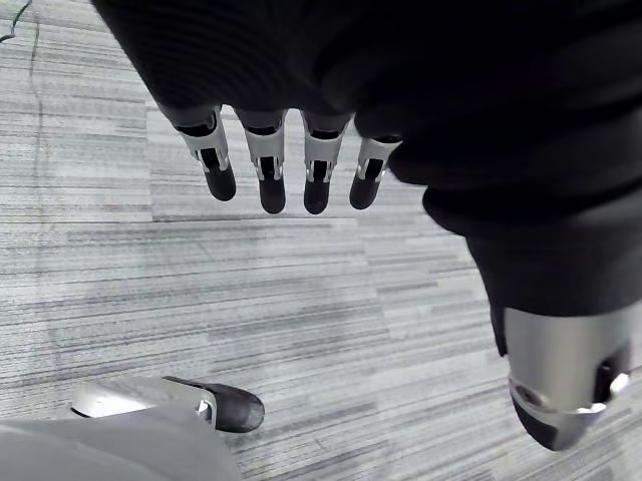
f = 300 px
[request] Depth estimate for the spot at pixel (458, 377), please. Reply in plain English.
[reply] The camera is 672 mm from the spot at pixel (458, 377).
[request] Depth estimate for the spot at pixel (371, 274), please. Reply in plain English.
[reply] The camera is 701 mm from the spot at pixel (371, 274).
[request] Depth estimate for the spot at pixel (365, 432), please. Reply in plain English.
[reply] The camera is 570 mm from the spot at pixel (365, 432).
